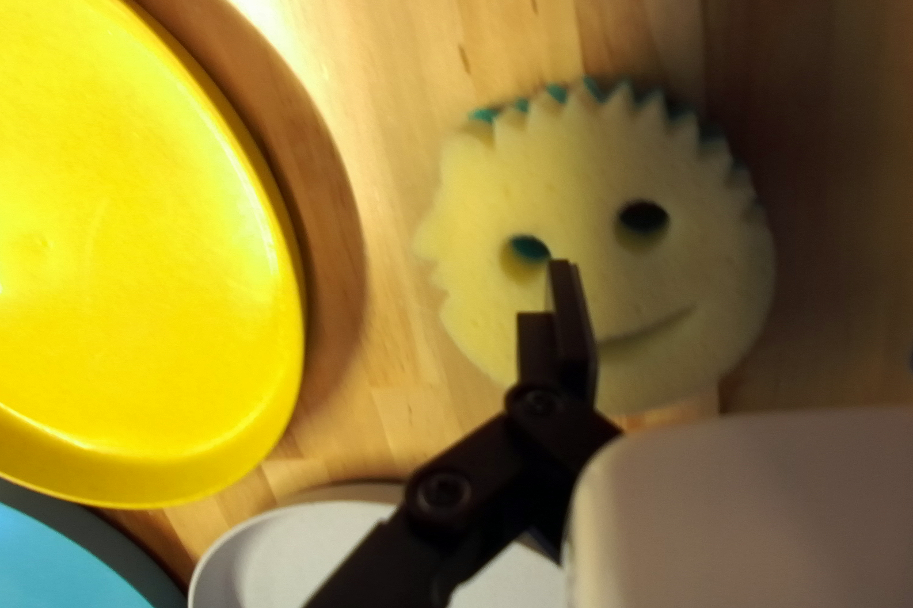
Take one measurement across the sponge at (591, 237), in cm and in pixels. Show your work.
Actual size ≈ 10.0 cm
Edges: (542, 91), (649, 408)
Apparent size = √((649 − 542)² + (408 − 91)²) = 335 px
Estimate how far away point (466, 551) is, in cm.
9.3
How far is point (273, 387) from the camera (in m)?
0.260
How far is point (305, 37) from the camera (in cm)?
19.6
